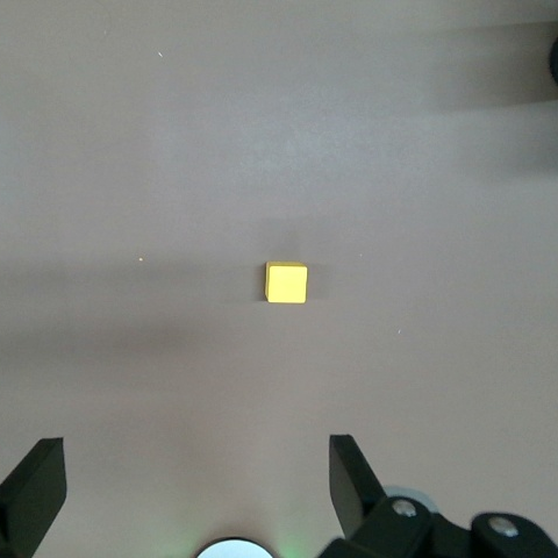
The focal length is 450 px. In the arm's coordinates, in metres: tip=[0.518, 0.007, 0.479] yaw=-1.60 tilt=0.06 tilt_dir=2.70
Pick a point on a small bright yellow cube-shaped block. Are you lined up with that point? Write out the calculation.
Small bright yellow cube-shaped block: at (285, 276)
Going straight down, the gripper lands at: (225, 263)
Error right in the picture ≈ 0.080 m
Error up in the picture ≈ -0.011 m
Picture right, in the arm's axes = (cos(yaw), sin(yaw)) = (cos(-1.60), sin(-1.60)) = (-0.029, -1.000)
Picture up, in the arm's axes = (-sin(yaw), cos(yaw)) = (1.000, -0.029)
Move = error right * picture right + error up * picture up = 0.080 * (-0.029, -1.000) + (-0.011) * (1.000, -0.029) = (-0.013, -0.080) m
New position = tip + move = (0.518, 0.007) + (-0.013, -0.080) = (0.505, -0.073) m
Distance to move = sqrt((-0.013)^2 + (-0.080)^2) = 0.081 m
Lined up (within 0.02 m)? 0.081 >= 0.02, so no
